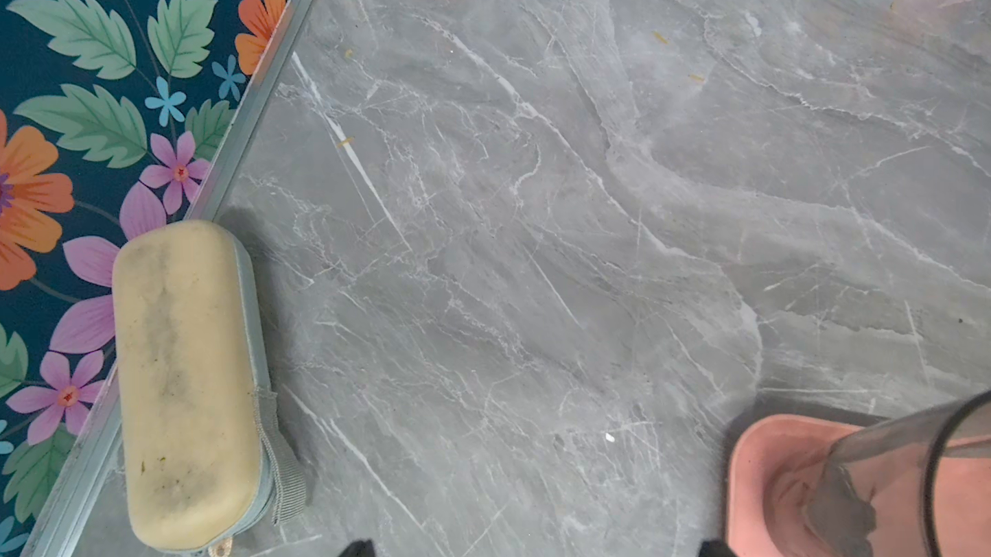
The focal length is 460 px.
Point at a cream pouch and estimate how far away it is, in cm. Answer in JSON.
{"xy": [211, 470], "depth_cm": 23.6}
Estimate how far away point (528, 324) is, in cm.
30.1
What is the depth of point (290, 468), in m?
0.26
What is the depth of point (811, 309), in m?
0.29
